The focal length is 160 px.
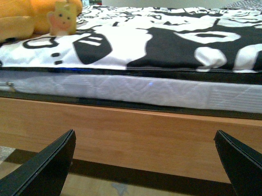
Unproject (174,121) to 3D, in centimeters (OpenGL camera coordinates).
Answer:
(7.3, -3.7, -27.4)

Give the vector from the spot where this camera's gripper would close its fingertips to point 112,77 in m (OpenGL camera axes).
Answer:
(-0.039, 0.059, -0.172)

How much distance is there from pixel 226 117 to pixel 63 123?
0.30 meters

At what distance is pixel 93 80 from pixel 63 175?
21.3 centimetres

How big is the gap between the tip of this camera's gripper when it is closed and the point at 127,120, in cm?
19.5

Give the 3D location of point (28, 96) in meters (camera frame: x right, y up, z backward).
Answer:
(-0.208, 0.007, -0.326)

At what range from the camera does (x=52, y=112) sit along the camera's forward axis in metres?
0.32

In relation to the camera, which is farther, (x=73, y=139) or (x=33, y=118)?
(x=33, y=118)

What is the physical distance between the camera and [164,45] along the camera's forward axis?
282mm

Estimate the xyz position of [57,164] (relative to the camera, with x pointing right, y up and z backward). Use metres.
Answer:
(-0.036, -0.031, -0.078)

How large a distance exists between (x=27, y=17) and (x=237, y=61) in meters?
0.38

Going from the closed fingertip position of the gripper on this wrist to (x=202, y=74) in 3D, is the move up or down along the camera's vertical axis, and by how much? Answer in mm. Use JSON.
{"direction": "up", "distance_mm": 60}

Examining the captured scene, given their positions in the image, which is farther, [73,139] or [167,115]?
[167,115]

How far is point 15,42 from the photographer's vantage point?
0.32 meters

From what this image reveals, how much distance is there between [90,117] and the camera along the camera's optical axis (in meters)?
0.31

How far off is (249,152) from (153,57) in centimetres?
19.7

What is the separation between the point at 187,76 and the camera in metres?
0.25

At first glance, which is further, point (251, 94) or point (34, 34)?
point (34, 34)

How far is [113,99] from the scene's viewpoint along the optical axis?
0.965ft

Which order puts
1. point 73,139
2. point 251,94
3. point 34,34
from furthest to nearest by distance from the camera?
point 34,34
point 251,94
point 73,139

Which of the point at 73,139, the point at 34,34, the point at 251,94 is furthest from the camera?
the point at 34,34

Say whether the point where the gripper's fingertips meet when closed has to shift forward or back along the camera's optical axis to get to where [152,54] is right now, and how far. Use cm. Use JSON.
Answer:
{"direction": "forward", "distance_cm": 15.5}

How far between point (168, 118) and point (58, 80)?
207mm

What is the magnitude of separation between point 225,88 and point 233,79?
15mm

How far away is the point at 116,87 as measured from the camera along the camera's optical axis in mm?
280

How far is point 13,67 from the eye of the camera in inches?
11.62

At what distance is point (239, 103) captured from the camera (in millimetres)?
252
